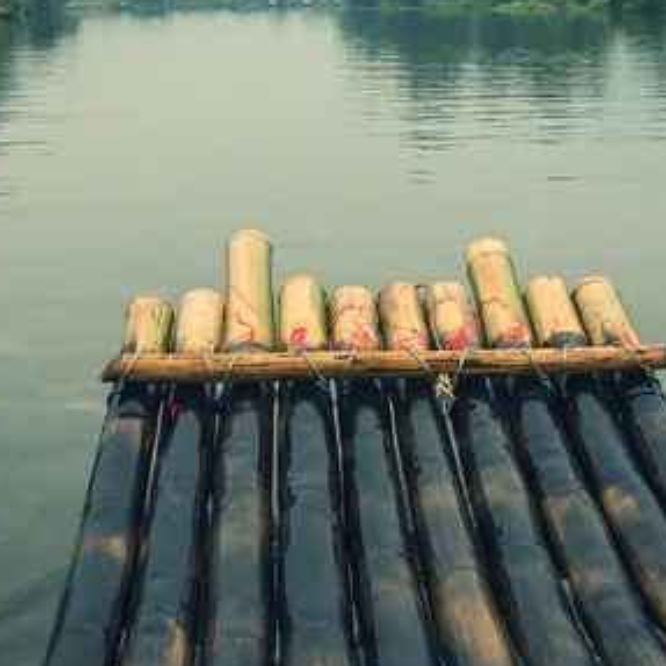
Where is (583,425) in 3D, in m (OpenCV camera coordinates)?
(1.53, 0.56, 7.05)

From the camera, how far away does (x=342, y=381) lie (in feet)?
24.0

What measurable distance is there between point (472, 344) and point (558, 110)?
29.3 meters

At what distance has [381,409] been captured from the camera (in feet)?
23.8

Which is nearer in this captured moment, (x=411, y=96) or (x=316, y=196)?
(x=316, y=196)

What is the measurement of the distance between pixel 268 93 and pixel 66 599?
133 ft

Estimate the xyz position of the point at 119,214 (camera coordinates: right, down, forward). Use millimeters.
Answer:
(-3771, -2103, 20249)

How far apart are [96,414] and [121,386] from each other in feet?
13.0

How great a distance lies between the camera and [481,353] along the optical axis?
24.0 ft

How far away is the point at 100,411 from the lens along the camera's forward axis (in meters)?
11.1

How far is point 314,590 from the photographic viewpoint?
587 cm

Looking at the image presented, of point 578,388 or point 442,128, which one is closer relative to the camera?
point 578,388

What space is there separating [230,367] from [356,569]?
1.54 meters

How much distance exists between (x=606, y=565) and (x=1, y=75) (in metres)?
51.3

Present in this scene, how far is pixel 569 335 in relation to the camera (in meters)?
7.65

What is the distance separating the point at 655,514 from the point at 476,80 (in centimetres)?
4257

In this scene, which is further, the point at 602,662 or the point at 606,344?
the point at 606,344

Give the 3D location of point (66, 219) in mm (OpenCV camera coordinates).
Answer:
(-4601, -1975, 19804)

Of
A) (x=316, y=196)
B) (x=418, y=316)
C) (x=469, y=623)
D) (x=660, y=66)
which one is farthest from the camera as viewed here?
(x=660, y=66)

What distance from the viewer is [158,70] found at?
58.8 meters

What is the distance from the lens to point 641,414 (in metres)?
7.09

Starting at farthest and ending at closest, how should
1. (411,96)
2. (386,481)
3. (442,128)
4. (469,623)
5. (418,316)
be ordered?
(411,96) > (442,128) > (418,316) > (386,481) > (469,623)

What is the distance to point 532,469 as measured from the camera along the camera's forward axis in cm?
683
